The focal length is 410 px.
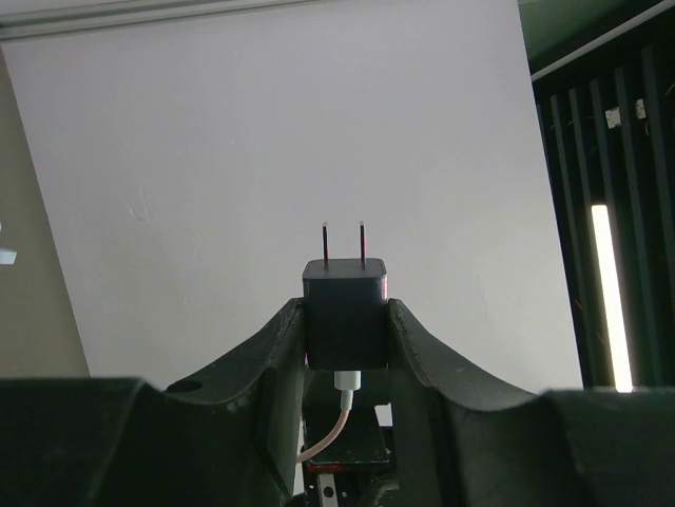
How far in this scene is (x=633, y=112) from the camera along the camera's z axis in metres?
1.960

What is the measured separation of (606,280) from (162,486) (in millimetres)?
2636

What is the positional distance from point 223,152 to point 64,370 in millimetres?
430

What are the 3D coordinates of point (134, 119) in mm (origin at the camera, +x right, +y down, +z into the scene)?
(-366, -235, 717)

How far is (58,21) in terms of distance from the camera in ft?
2.220

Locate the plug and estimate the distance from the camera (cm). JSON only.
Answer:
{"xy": [346, 305], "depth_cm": 13.2}

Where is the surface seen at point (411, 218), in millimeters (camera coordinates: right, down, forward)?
(134, -70, 800)

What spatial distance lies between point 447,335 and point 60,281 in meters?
0.696

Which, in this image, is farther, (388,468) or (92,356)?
(92,356)

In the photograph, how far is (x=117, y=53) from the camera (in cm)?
70.6

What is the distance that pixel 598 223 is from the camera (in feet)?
7.338

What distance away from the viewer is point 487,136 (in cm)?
81.4

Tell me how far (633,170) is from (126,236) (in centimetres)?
220.1

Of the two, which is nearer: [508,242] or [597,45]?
[508,242]

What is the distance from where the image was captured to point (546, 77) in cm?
222.5

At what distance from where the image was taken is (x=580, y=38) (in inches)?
74.97

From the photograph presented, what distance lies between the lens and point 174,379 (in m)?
0.754

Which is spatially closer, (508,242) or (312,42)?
(312,42)
